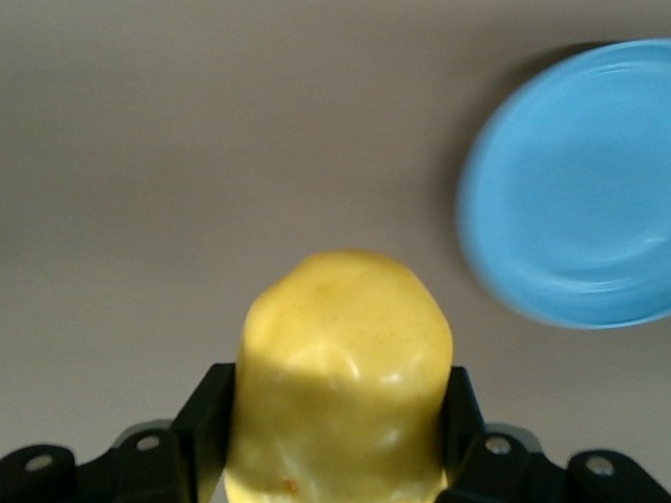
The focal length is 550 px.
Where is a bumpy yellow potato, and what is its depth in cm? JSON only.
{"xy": [343, 359], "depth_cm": 12.5}
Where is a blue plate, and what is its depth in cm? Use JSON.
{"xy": [626, 182], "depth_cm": 34.9}
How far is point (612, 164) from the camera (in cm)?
34.4
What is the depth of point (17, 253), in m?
0.377
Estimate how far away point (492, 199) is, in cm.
34.9
